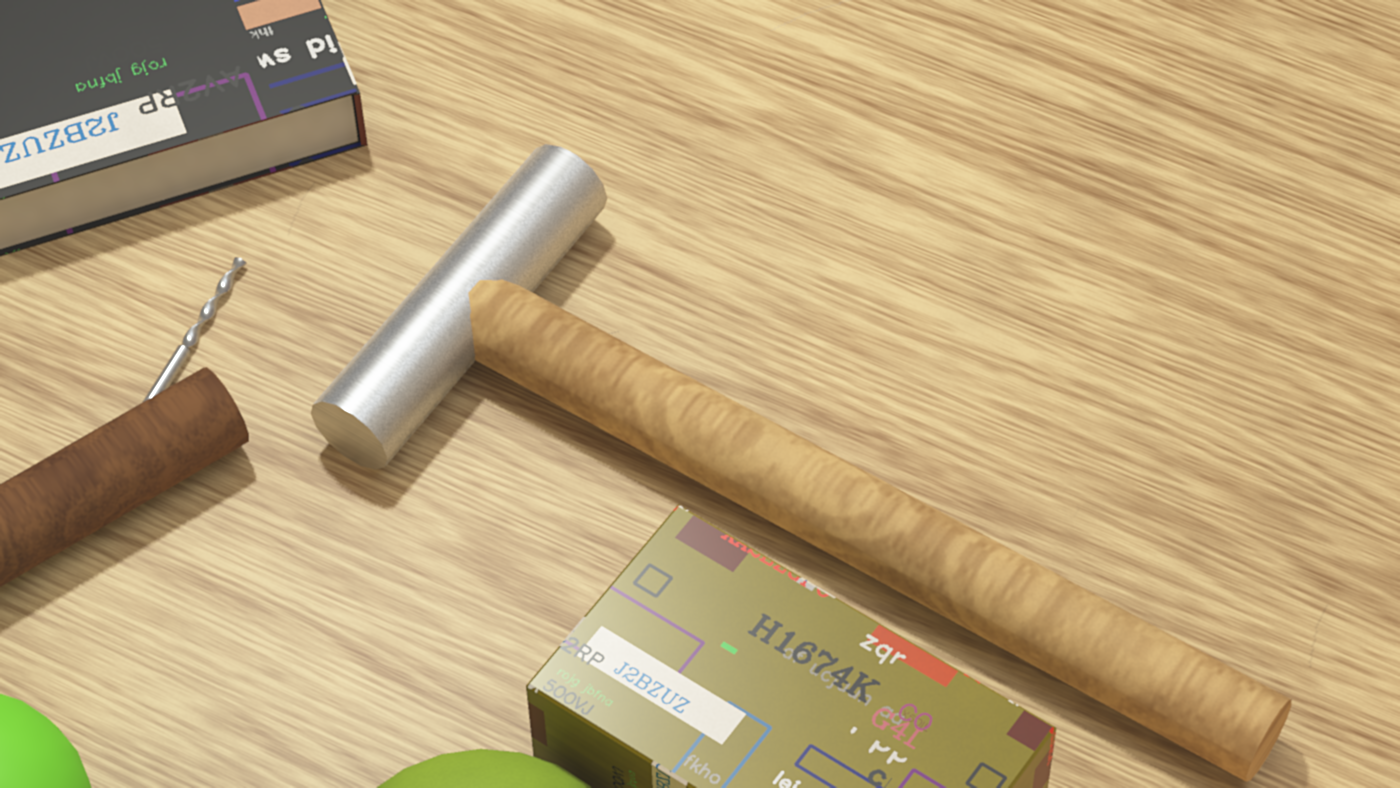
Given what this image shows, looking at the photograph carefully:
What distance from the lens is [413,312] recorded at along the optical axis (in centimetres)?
100.1

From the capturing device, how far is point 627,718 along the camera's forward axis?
869 millimetres

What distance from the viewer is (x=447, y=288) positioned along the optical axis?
3.298ft

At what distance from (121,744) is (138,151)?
186mm

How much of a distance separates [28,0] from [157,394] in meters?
0.15

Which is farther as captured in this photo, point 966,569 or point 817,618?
point 966,569

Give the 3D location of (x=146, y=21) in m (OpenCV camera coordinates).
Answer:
(-0.168, -0.113, 1.064)

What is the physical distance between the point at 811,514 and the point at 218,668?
16.9cm

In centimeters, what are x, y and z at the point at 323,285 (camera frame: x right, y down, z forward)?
(-11.1, -3.2, 103.9)

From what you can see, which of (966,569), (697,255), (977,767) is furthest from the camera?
(697,255)

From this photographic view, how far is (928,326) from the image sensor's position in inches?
40.47

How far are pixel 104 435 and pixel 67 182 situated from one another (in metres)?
0.09

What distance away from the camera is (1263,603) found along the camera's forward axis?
97.3 cm

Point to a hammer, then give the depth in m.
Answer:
(761,467), 0.972 m

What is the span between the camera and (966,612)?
0.95 metres

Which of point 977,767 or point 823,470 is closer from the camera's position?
point 977,767

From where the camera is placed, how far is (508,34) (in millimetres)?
1094

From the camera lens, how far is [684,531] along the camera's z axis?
0.90 meters
